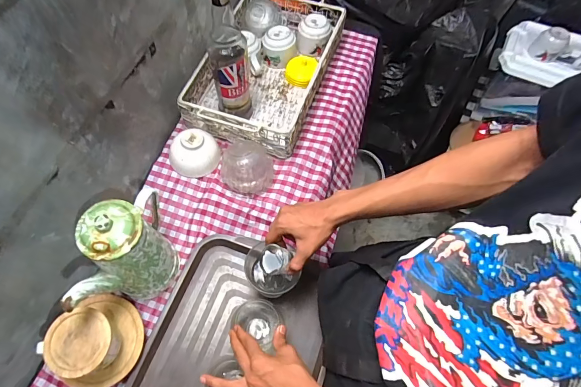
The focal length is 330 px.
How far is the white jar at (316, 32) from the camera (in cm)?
81.3
